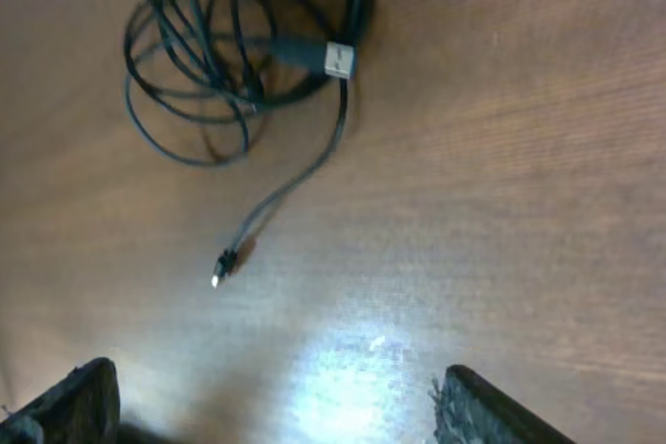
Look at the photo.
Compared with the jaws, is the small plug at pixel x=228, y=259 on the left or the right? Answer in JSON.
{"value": "left"}
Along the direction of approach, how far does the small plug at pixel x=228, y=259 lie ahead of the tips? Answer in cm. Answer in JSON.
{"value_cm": 21.4}
